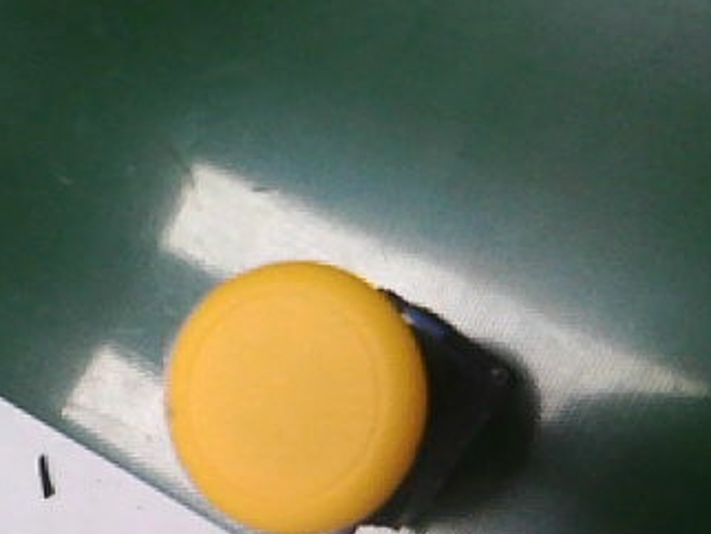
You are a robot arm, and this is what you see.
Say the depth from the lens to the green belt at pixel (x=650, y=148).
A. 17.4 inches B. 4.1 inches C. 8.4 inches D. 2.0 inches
C.

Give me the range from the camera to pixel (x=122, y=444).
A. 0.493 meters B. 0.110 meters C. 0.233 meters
C.

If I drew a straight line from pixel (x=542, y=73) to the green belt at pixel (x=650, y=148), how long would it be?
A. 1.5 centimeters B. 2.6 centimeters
B.

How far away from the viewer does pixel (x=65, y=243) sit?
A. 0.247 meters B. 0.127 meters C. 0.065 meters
A.

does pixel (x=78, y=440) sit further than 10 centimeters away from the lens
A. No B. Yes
B.

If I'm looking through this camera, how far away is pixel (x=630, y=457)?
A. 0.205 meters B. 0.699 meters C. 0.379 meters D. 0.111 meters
A.

